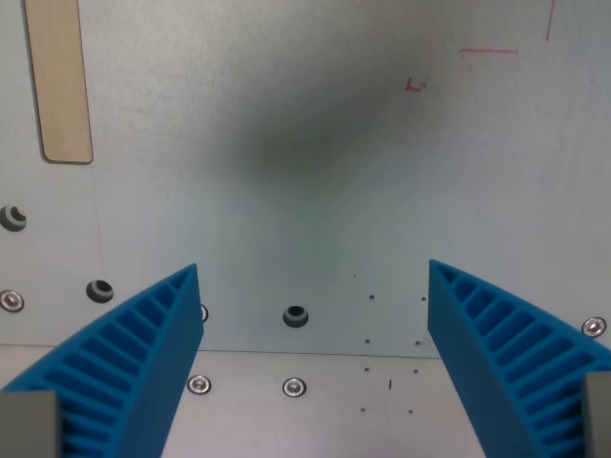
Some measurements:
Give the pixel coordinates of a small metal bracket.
I can't answer that: there isn't a small metal bracket in the photo.
If I'm looking through this camera, how far away is point (290, 326) in centimeters?
Depth: 41.4 centimeters.
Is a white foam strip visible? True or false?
False
How far away from the viewer does the light wooden strip sit in centimeters?
The depth is 33.8 centimeters.
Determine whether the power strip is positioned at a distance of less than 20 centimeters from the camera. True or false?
I don't see any power strip in this image.
